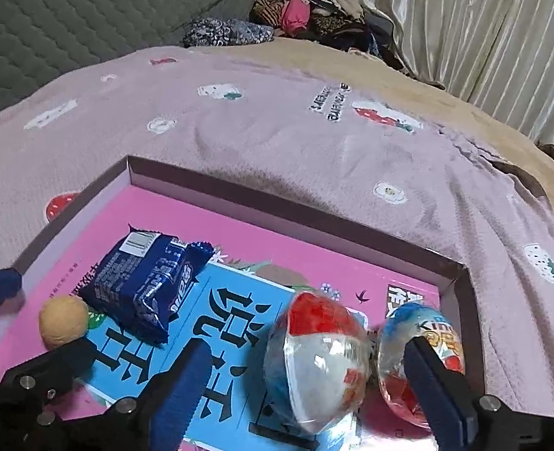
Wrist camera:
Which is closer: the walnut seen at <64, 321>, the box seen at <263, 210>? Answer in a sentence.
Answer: It looks like the walnut is nearer.
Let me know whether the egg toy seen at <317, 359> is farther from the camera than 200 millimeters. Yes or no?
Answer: No
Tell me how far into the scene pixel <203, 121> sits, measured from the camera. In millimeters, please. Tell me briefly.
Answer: About 354 millimeters from the camera.
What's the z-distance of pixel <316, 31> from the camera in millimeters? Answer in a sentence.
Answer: It's 1363 millimeters away.
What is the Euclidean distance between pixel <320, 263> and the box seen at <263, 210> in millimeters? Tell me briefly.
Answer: About 60 millimeters, straight-line.
